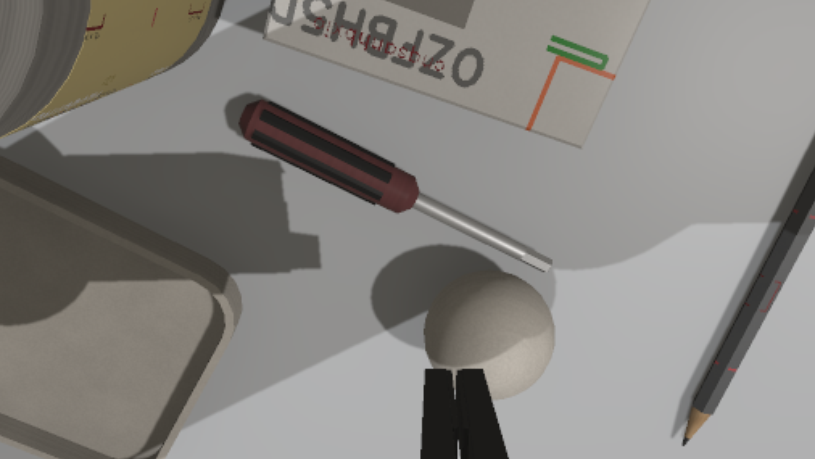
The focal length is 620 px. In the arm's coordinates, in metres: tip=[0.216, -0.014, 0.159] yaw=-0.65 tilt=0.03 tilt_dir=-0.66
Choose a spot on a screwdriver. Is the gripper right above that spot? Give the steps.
Screwdriver: at (361, 173)
Where the gripper would land: (434, 269)
Error right in the picture ≈ -0.021 m
Error up in the picture ≈ 0.036 m
Picture right, in the arm's axes = (cos(yaw), sin(yaw)) = (cos(-0.65), sin(-0.65)) = (0.796, -0.605)
Picture up, in the arm's axes = (-sin(yaw), cos(yaw)) = (0.605, 0.796)
Move = error right · picture right + error up · picture up = -0.021 · (0.796, -0.605) + 0.036 · (0.605, 0.796) = (0.005, 0.041) m
New position = tip + move = (0.216, -0.014) + (0.005, 0.041) = (0.221, 0.027) m
Length of the move = √(0.005² + 0.041²) = 0.041 m
Lined up (within 0.02 m)? 0.041 ≥ 0.02, so no
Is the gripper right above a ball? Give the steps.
Ball: at (492, 330)
Where the gripper would land: (434, 269)
Error right in the picture ≈ 0.015 m
Error up in the picture ≈ -0.003 m
Picture right, in the arm's axes = (cos(yaw), sin(yaw)) = (cos(-0.65), sin(-0.65)) = (0.796, -0.605)
Picture up, in the arm's axes = (-sin(yaw), cos(yaw)) = (0.605, 0.796)
Move = error right · picture right + error up · picture up = 0.015 · (0.796, -0.605) + (-0.003) · (0.605, 0.796) = (0.010, -0.011) m
New position = tip + move = (0.216, -0.014) + (0.010, -0.011) = (0.226, -0.025) m
Length of the move = √(0.010² + (-0.011)²) = 0.015 m
Lined up (within 0.02 m)? 0.015 < 0.02, so yes
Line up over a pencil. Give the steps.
Pencil: at (802, 219)
Where the gripper would land: (434, 269)
Error right in the picture ≈ 0.113 m
Error up in the picture ≈ 0.017 m
Picture right, in the arm's axes = (cos(yaw), sin(yaw)) = (cos(-0.65), sin(-0.65)) = (0.796, -0.605)
Picture up, in the arm's axes = (-sin(yaw), cos(yaw)) = (0.605, 0.796)
Move = error right · picture right + error up · picture up = 0.113 · (0.796, -0.605) + 0.017 · (0.605, 0.796) = (0.100, -0.055) m
New position = tip + move = (0.216, -0.014) + (0.100, -0.055) = (0.316, -0.069) m
Length of the move = √(0.100² + (-0.055)²) = 0.114 m
Lined up before moving (within 0.02 m)? 0.114 ≥ 0.02, so no
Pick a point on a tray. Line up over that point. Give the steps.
Tray: at (49, 318)
Where the gripper would land: (434, 269)
Error right in the picture ≈ -0.127 m
Error up in the picture ≈ -0.013 m
Picture right, in the arm's axes = (cos(yaw), sin(yaw)) = (cos(-0.65), sin(-0.65)) = (0.796, -0.605)
Picture up, in the arm's axes = (-sin(yaw), cos(yaw)) = (0.605, 0.796)
Move = error right · picture right + error up · picture up = -0.127 · (0.796, -0.605) + (-0.013) · (0.605, 0.796) = (-0.109, 0.066) m
New position = tip + move = (0.216, -0.014) + (-0.109, 0.066) = (0.107, 0.052) m
Length of the move = √((-0.109)² + 0.066²) = 0.127 m
Lined up before moving (within 0.02 m)? 0.127 ≥ 0.02, so no
